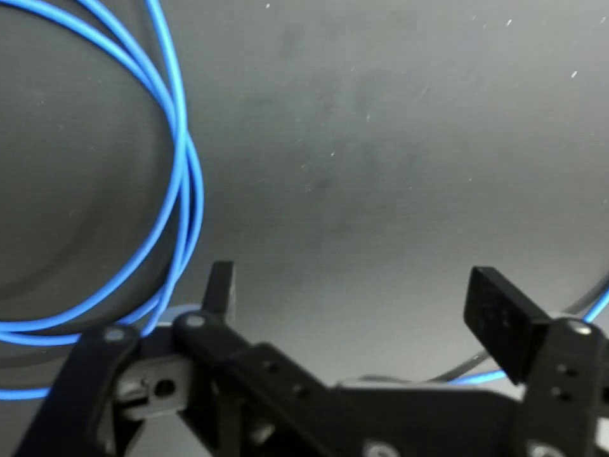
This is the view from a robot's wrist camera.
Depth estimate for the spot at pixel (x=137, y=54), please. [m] 0.23 m
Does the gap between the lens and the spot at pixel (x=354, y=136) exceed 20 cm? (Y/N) Y
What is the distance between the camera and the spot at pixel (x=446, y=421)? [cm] 9 cm
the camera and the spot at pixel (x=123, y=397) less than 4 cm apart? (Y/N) N
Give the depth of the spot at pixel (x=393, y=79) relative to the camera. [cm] 27 cm
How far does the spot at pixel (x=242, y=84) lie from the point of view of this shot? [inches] 10 in
